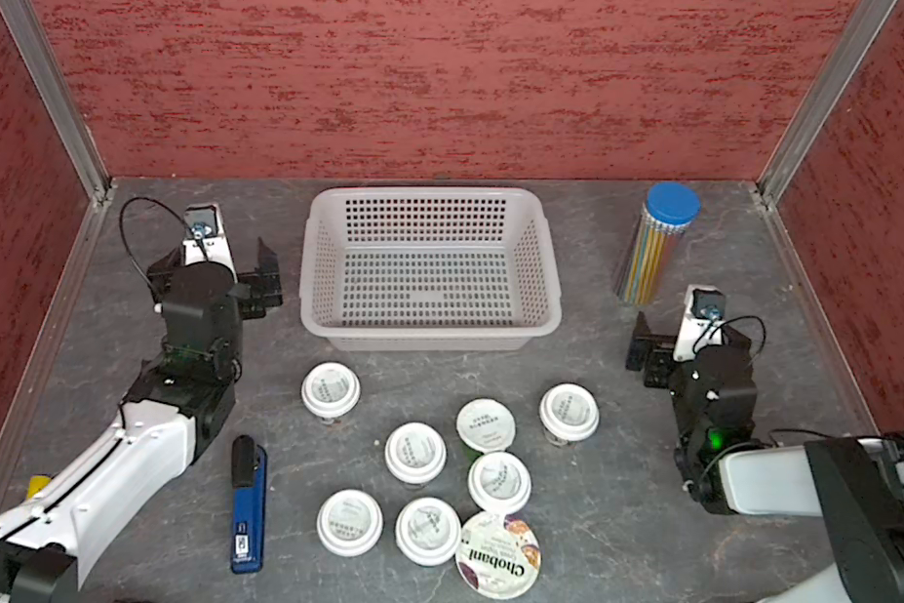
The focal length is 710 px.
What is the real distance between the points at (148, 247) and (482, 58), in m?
0.611
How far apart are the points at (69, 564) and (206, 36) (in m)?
0.804
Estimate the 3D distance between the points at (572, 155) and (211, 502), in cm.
80.5
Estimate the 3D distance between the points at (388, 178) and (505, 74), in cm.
28.3
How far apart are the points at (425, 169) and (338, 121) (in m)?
0.181
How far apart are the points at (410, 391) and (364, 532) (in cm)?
23.3
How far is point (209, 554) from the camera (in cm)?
84.3
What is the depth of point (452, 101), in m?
1.122
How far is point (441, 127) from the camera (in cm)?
118.5
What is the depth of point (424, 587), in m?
0.819
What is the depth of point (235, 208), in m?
1.203
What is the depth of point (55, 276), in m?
1.157
